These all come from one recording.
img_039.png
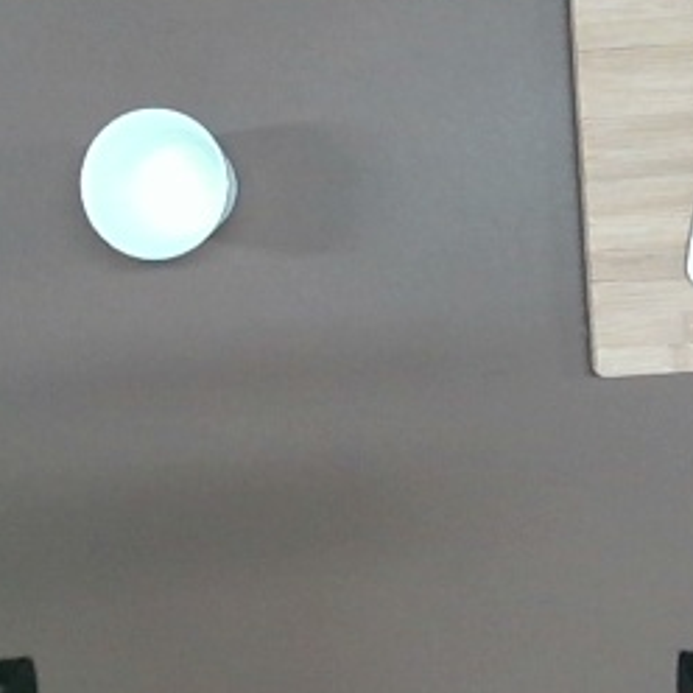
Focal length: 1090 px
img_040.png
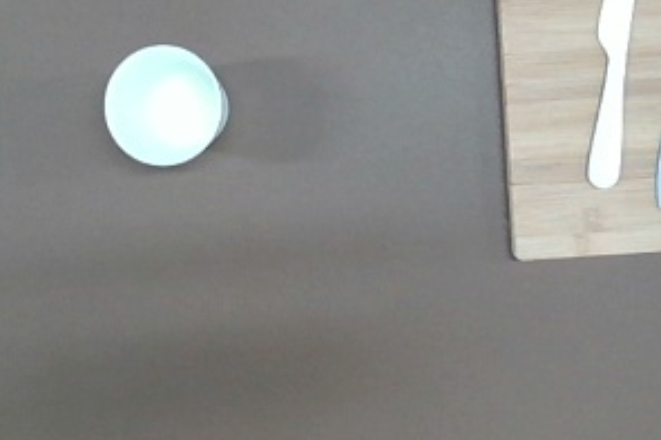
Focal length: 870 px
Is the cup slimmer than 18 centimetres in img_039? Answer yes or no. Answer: yes
